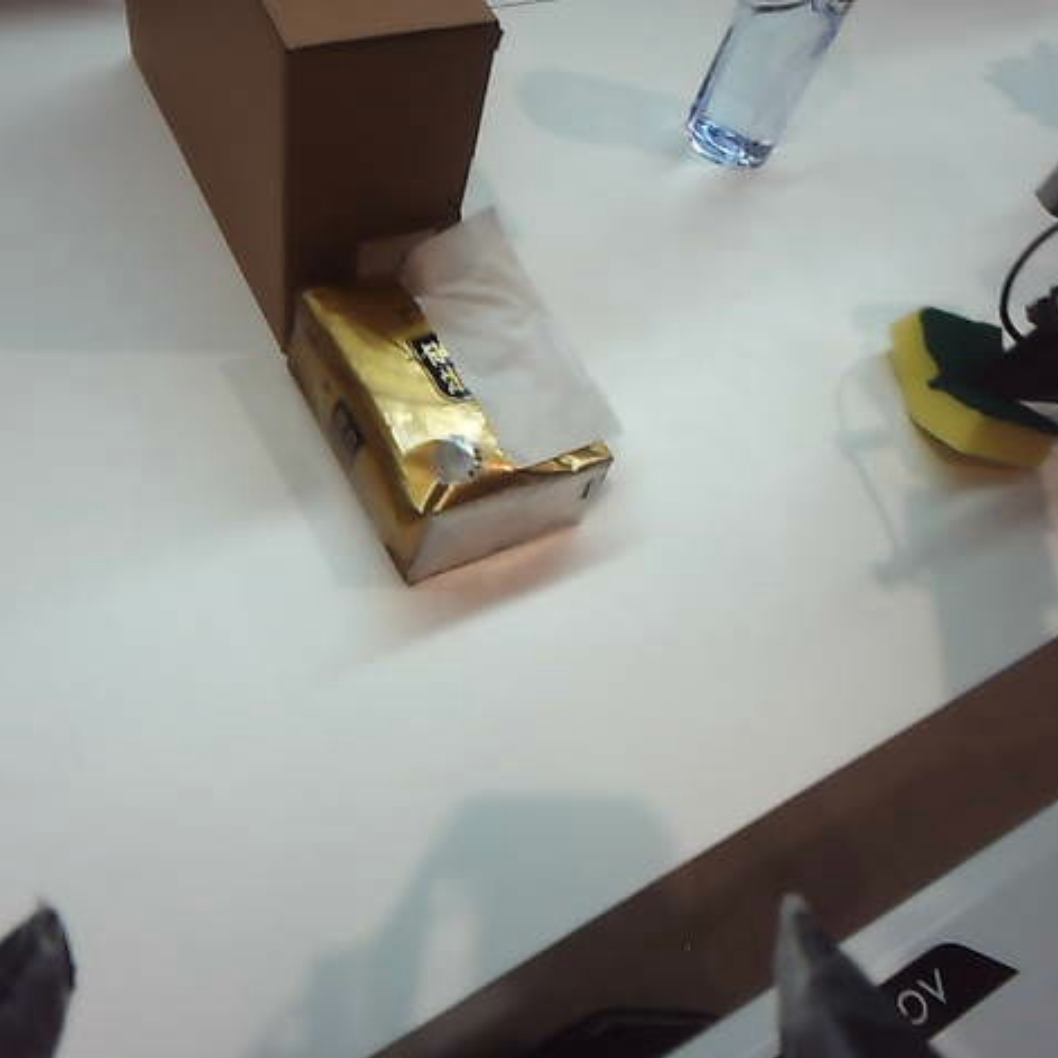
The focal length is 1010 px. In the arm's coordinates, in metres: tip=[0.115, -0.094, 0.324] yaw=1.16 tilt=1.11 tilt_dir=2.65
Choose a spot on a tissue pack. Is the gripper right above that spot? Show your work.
Tissue pack: pixel (442, 492)
Going straight down, the gripper lands: below the picture
Error right in the picture ≈ 0.017 m
Error up in the picture ≈ 0.237 m
Picture right, in the arm's axes = (cos(yaw), sin(yaw)) = (cos(1.16), sin(1.16)) = (0.399, 0.917)
Picture up, in the arm's axes = (-sin(yaw), cos(yaw)) = (-0.917, 0.399)
Move = error right * picture right + error up * picture up = 0.017 * (0.399, 0.917) + 0.237 * (-0.917, 0.399) = (-0.211, 0.110) m
Target = tip + move = (0.115, -0.094) + (-0.211, 0.110) = (-0.096, 0.016) m
Length of the move = sqrt((-0.211)^2 + 0.110^2) = 0.238 m
Lined up (within 0.02 m)? 0.238 >= 0.02, so no
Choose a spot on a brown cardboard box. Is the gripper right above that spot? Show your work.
Brown cardboard box: pixel (323, 117)
Going straight down, the gripper lands: below the picture
Error right in the picture ≈ -0.049 m
Error up in the picture ≈ 0.344 m
Picture right, in the arm's axes = (cos(yaw), sin(yaw)) = (cos(1.16), sin(1.16)) = (0.399, 0.917)
Picture up, in the arm's axes = (-sin(yaw), cos(yaw)) = (-0.917, 0.399)
Move = error right * picture right + error up * picture up = -0.049 * (0.399, 0.917) + 0.344 * (-0.917, 0.399) = (-0.335, 0.092) m
Target = tip + move = (0.115, -0.094) + (-0.335, 0.092) = (-0.220, -0.002) m
Length of the move = sqrt((-0.335)^2 + 0.092^2) = 0.347 m
Lined up (within 0.02 m)? 0.347 >= 0.02, so no
